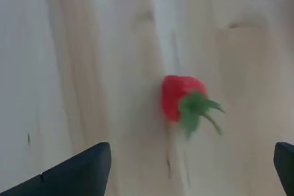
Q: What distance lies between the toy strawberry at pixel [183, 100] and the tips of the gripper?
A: ~4 centimetres
